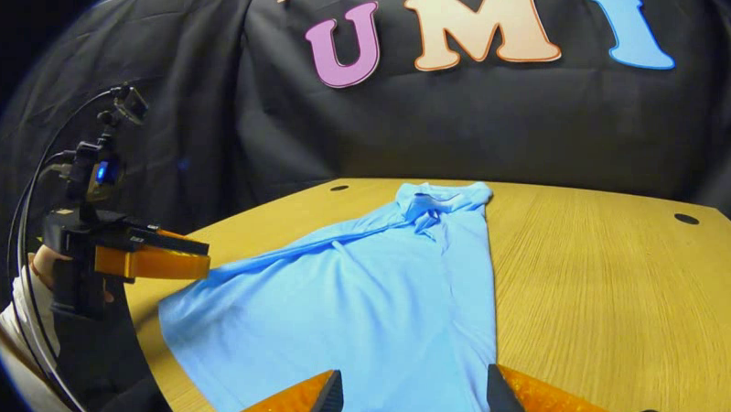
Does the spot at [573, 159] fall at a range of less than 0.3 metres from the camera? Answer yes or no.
no
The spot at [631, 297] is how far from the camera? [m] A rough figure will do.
around 0.18 metres
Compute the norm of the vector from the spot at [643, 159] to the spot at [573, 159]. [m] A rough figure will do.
around 0.18 metres
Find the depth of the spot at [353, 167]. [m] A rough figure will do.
around 0.93 metres
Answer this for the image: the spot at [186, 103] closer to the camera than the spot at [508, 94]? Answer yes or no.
no
